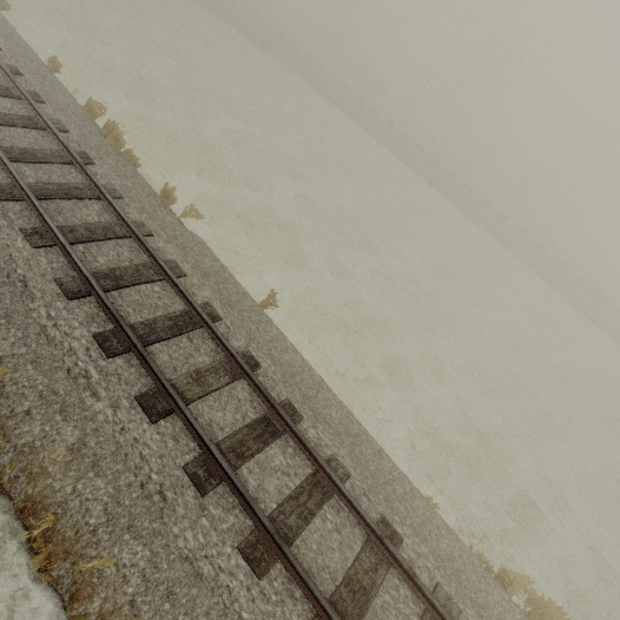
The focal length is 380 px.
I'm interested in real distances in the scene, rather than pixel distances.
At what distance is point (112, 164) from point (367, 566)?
37.5 ft

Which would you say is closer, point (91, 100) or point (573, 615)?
point (573, 615)

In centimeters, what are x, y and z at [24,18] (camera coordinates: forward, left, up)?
(1681, 1245, 1274)

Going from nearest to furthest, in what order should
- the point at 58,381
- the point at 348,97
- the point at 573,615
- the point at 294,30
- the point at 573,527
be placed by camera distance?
the point at 58,381 → the point at 573,615 → the point at 573,527 → the point at 348,97 → the point at 294,30

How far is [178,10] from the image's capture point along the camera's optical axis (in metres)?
30.8

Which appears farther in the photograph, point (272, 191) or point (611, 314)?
point (611, 314)

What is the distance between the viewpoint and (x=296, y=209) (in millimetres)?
17146

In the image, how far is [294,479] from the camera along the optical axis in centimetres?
667

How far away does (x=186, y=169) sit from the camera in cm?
1482

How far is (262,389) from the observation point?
738 centimetres

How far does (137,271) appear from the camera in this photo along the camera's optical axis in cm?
814

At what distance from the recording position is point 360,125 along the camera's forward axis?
34.0m

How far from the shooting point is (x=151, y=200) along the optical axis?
10.4m

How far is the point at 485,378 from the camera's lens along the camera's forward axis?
1473 centimetres

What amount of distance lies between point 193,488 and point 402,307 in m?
11.7

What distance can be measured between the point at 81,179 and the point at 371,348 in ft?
31.1

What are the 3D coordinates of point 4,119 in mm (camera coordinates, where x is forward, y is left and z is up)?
(9412, 7445, 4647)

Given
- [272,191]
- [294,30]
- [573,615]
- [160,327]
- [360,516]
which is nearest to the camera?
[360,516]

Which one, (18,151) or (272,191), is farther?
(272,191)

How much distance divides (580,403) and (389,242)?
11.8m

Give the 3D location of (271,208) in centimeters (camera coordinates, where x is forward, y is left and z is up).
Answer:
(1607, 161, 434)
